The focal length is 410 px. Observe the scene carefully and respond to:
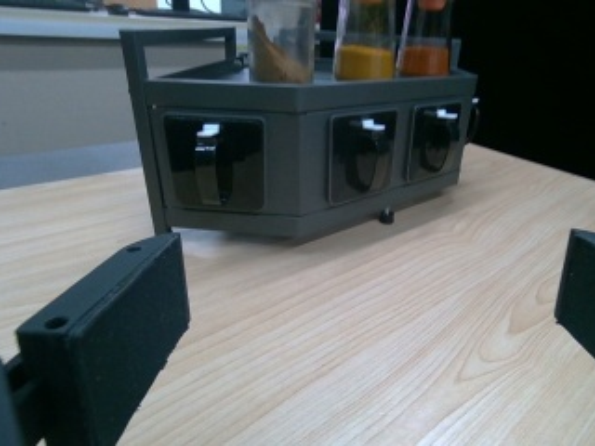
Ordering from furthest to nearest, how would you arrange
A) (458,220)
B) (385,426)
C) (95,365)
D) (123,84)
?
(123,84) → (458,220) → (385,426) → (95,365)

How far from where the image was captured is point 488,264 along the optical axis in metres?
0.358

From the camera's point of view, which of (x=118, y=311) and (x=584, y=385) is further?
(x=584, y=385)

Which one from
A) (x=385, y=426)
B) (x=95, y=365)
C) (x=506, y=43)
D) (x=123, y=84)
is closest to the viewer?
(x=95, y=365)

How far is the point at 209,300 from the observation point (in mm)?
306

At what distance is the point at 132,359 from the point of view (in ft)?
0.244

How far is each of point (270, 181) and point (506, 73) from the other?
950 mm

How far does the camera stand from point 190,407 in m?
0.222

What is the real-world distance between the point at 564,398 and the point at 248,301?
0.214 m

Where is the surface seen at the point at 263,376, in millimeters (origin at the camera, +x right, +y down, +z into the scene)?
(-20, 91, 241)

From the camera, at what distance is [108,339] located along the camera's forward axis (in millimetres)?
67

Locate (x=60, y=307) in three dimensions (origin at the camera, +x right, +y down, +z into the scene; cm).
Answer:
(-3.7, 1.3, 6.6)

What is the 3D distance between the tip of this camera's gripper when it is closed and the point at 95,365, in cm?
7.1

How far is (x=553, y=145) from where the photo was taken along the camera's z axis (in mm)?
916

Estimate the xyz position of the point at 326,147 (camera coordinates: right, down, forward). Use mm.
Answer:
(25, -63, 336)

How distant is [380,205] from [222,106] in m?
0.185

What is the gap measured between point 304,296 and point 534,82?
3.100ft

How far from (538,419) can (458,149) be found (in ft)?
1.039

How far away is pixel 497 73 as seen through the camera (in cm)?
103.6

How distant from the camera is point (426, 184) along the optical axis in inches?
17.52

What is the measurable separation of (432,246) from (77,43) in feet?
4.833

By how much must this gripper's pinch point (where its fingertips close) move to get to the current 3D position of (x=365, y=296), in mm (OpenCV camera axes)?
(35, 50, 201)

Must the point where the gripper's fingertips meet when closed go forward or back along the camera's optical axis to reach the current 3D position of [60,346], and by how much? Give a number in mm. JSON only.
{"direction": "back", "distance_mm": 53}

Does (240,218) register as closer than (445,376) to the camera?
No

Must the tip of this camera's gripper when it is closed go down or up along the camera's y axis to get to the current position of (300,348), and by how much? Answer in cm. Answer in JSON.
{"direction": "down", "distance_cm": 7.3}

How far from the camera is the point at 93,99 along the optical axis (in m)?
1.509

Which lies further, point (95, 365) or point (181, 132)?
point (181, 132)
